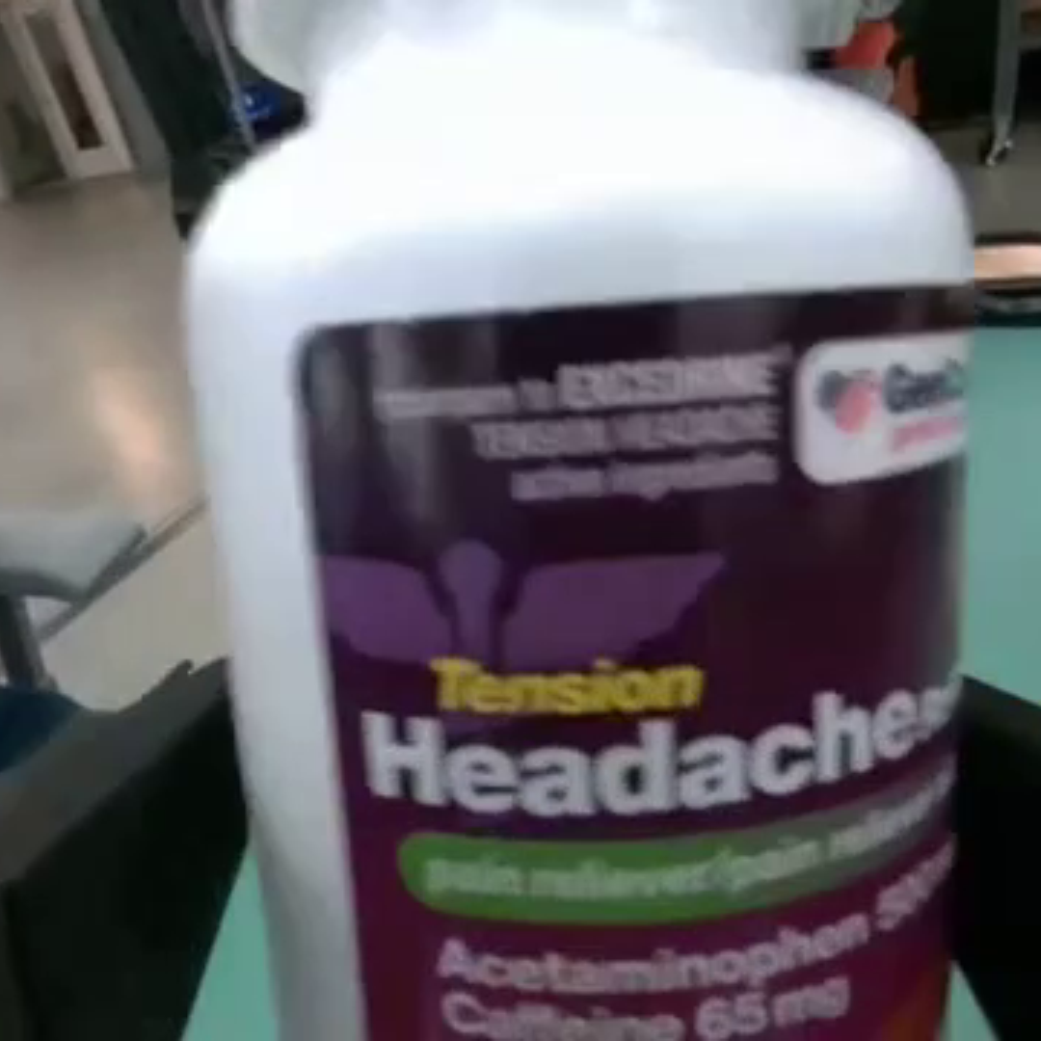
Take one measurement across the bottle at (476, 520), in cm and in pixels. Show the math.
Real span ≈ 5.9 cm
Edge pixels: (215, 520), (958, 520)
Span in pixels = 958 − 215 = 743 px
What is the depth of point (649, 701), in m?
0.065
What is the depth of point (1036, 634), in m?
0.326
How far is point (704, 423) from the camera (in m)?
0.063
